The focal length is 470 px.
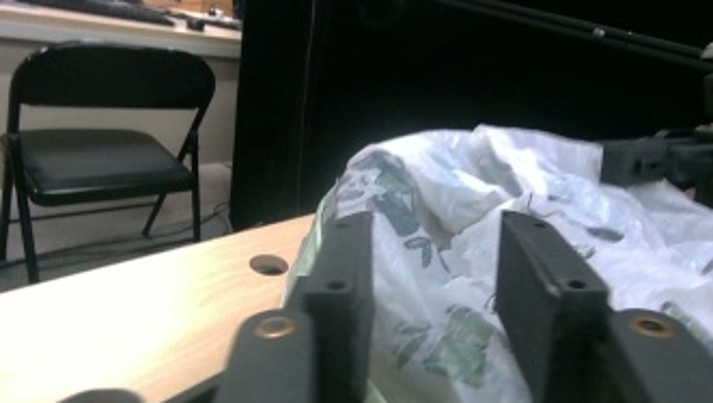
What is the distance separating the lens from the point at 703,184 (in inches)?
10.50

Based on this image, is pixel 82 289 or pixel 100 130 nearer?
pixel 82 289

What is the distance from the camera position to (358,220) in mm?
116

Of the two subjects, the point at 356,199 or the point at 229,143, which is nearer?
the point at 356,199

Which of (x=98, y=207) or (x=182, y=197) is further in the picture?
(x=182, y=197)

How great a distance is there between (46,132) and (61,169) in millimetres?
251

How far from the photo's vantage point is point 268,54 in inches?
59.05

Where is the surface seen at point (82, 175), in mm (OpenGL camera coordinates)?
(-673, 62, -1202)

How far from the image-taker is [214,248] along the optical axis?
611 millimetres

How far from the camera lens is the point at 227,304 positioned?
0.514m

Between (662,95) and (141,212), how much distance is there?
1.672m

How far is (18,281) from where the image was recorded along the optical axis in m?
1.424

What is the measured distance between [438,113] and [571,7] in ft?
1.512

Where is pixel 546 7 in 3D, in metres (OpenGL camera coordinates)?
(0.489, 0.499, -1.182)

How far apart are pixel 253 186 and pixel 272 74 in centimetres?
40.2

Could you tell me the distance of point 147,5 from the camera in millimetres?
1793

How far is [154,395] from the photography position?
39.0cm
